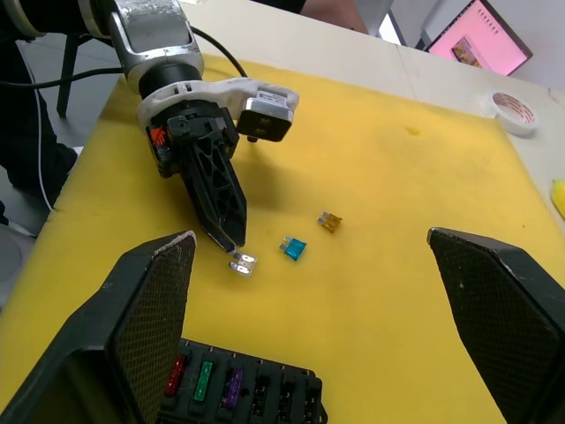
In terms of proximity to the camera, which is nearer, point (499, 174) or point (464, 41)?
point (499, 174)

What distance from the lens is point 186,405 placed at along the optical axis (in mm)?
176

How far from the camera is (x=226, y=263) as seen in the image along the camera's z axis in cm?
25.7

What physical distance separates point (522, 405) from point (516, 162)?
498 millimetres

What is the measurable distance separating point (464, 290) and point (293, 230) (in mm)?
210

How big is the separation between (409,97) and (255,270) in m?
0.398

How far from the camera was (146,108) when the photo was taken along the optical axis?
234 millimetres

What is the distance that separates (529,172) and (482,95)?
0.176 m

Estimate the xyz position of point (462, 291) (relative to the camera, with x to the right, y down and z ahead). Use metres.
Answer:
(0.045, 0.020, 0.087)

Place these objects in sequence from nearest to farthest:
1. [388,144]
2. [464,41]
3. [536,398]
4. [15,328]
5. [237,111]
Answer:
1. [536,398]
2. [15,328]
3. [237,111]
4. [388,144]
5. [464,41]

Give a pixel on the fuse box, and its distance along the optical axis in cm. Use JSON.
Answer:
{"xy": [252, 389], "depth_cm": 19.0}

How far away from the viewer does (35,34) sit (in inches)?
11.29

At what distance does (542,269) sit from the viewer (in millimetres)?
69

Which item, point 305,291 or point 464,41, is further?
point 464,41

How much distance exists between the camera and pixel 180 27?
257 mm

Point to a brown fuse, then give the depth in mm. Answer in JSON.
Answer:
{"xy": [330, 222], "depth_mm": 304}

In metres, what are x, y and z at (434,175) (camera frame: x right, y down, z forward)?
(0.173, -0.044, 0.398)

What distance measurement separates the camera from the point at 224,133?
23.9 centimetres

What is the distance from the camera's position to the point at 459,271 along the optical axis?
0.088 meters
